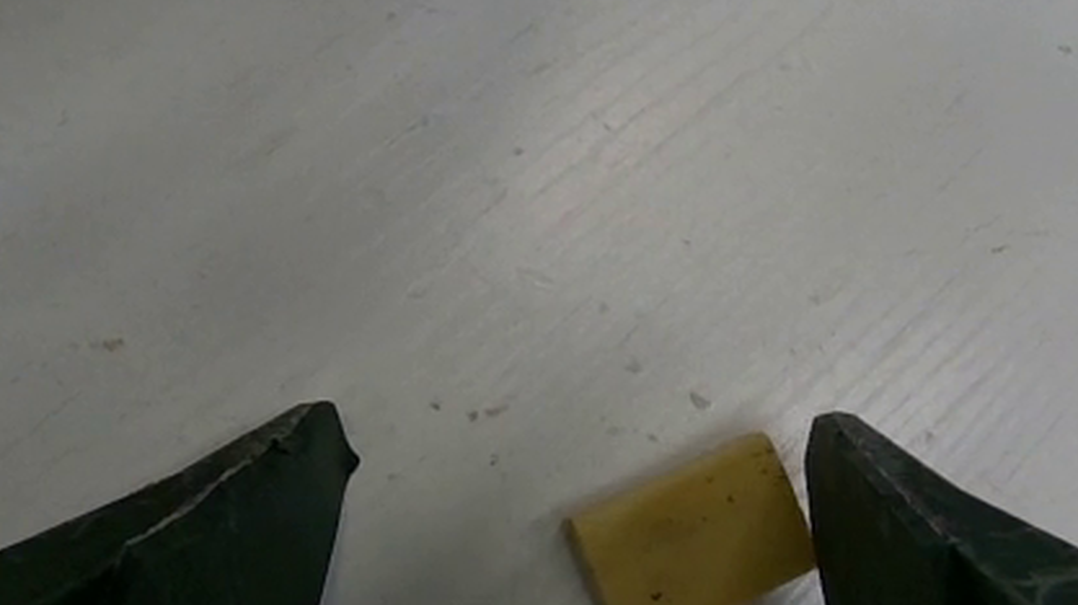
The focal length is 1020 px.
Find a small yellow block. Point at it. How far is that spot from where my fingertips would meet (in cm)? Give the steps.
Where the fingertips would meet: pixel (571, 434), depth ≈ 14.9 cm
Small yellow block: pixel (712, 536), depth ≈ 14.7 cm
Ahead = object depth - fingertip depth = 14.7 - 14.9 = -0.2 cm
Right of the fingertips ≈ 2.0 cm
Down from the fingertips ≈ 1.5 cm
Straight-line distance = √(ahead² + right² + down²) = √((-0.2)² + 2.0² + 1.5²) = 2.5 cm
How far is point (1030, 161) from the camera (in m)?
0.18
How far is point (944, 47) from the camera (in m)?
0.18
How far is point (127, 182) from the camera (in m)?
0.15
